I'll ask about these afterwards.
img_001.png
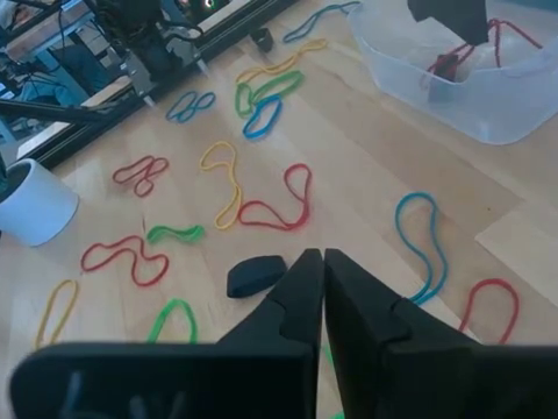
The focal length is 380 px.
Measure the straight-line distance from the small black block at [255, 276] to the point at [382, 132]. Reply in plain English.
A string stretched from the small black block at [255, 276] to the point at [382, 132] would measure 18.8 cm.
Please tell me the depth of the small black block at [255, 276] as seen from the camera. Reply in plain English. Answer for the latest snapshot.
The small black block at [255, 276] is at a depth of 30.5 cm.
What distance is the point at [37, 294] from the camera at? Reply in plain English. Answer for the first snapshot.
The range from the camera to the point at [37, 294] is 44.5 cm.
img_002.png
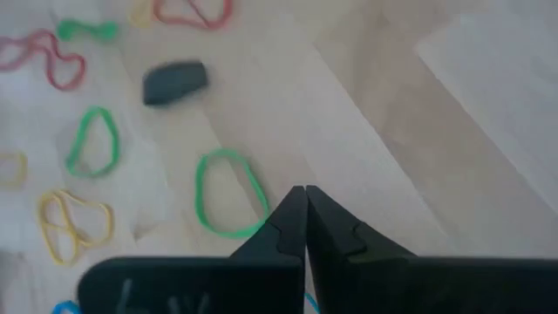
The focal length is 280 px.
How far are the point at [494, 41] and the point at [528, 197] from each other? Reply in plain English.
The Euclidean distance from the point at [494, 41] to the point at [528, 197] measures 8.9 cm.
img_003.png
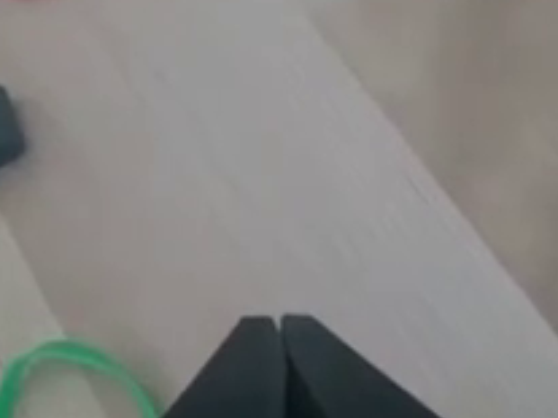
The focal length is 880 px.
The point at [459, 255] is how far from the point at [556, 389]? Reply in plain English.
Straight-line distance, the point at [556, 389] to the point at [459, 255]: 3.4 cm.
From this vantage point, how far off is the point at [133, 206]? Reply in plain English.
The scene depth at the point at [133, 206] is 21.5 cm.
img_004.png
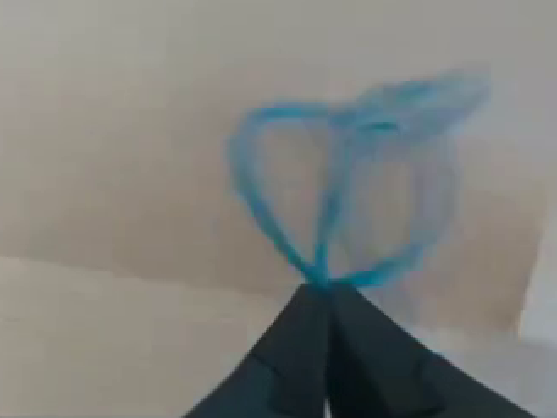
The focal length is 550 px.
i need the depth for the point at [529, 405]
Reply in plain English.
The distance from the camera to the point at [529, 405] is 14.4 cm.
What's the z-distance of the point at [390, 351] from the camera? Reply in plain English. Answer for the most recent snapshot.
The distance from the camera to the point at [390, 351] is 7.5 cm.
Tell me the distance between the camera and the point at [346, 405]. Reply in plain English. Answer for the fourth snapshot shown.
The distance from the camera to the point at [346, 405] comes out to 8.6 cm.
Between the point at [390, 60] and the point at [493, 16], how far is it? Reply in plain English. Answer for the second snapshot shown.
The segment joining the point at [493, 16] and the point at [390, 60] has a length of 6.1 cm.
